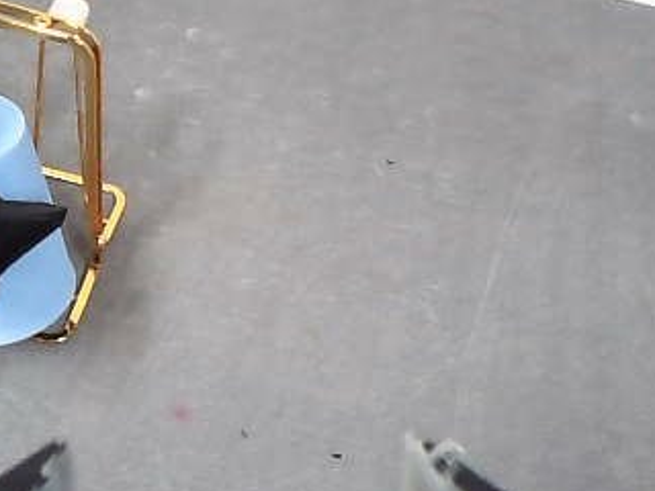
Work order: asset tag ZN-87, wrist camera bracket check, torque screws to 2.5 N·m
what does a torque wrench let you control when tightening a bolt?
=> The tightening torque applied
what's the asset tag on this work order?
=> ZN-87
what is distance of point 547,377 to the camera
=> 569 millimeters
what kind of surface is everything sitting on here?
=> It's a flat, plain grey surface with a few small marks and scuffs.
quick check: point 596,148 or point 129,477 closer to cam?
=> Point 129,477
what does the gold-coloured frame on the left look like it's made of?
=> It looks like shiny gold-coloured metal wire or rod.
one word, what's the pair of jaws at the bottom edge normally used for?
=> Gripping
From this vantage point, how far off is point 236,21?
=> 735 millimeters
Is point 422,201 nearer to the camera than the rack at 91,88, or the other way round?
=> The rack at 91,88
